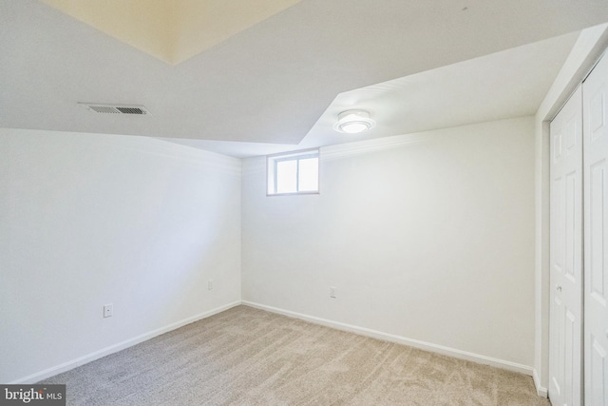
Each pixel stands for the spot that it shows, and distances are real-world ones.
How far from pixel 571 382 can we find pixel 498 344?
0.93 m

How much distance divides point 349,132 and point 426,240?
1.41 meters

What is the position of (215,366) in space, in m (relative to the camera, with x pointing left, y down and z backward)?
(0.82, 1.51, -2.45)

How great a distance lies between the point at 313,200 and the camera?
141 inches

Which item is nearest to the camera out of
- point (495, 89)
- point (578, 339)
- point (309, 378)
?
point (578, 339)

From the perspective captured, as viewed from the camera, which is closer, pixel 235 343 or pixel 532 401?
pixel 532 401

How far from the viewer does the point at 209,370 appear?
7.82 feet

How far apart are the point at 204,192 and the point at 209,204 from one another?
193mm

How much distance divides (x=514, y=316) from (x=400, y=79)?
2322 millimetres

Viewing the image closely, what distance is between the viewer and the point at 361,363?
8.22 feet

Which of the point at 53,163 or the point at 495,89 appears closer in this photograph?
the point at 495,89

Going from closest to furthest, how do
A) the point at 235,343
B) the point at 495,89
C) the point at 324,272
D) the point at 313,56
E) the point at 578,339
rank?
the point at 313,56, the point at 578,339, the point at 495,89, the point at 235,343, the point at 324,272

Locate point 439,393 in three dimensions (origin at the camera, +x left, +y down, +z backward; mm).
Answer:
(-1072, 1504, -2094)

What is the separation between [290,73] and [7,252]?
2.64 metres

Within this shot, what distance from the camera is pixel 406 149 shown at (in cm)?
294

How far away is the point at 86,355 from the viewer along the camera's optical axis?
250 centimetres

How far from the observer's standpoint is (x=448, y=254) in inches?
106

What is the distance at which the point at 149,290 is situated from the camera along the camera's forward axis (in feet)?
9.96

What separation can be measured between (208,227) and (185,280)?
2.46 ft

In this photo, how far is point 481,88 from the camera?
1841 millimetres

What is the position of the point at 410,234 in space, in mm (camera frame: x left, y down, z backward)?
(-1170, 343, -2895)

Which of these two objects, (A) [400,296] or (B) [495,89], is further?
(A) [400,296]

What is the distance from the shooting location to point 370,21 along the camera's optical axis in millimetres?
854
